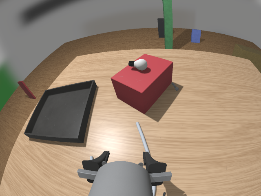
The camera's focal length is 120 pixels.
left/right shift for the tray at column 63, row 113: Left: 19.9 centimeters.
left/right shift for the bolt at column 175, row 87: Right: 12.4 centimeters.
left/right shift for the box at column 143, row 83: Right: 3.0 centimeters.
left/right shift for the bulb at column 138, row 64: Right: 2.1 centimeters.
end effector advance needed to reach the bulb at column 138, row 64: 11.9 centimeters.
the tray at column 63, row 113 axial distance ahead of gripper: 15.5 centimeters.
